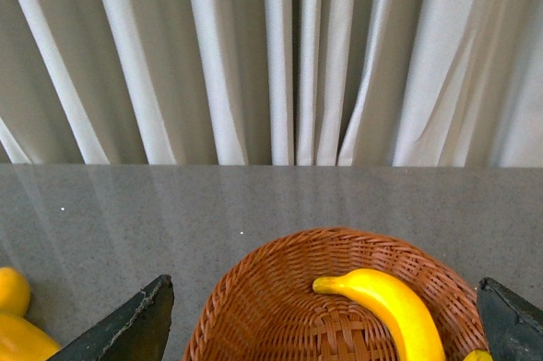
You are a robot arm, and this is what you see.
the wicker basket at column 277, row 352 distance from fingertips	26.4 cm
